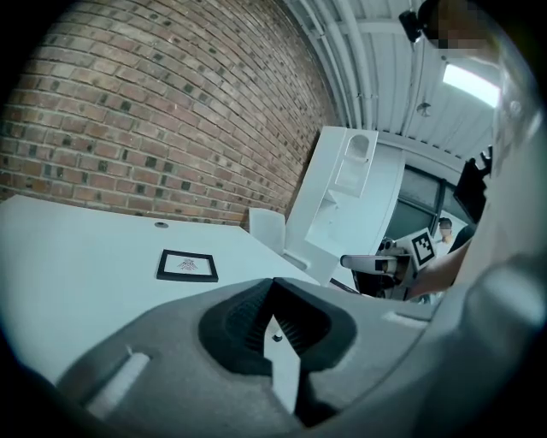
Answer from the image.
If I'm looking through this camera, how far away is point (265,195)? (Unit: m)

0.989 m

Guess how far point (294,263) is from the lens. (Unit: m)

1.141 m

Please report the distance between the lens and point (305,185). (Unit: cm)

119.3 cm

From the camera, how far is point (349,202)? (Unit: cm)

202.8 cm

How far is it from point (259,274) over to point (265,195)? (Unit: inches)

26.4 in

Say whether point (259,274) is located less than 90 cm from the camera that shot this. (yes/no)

yes

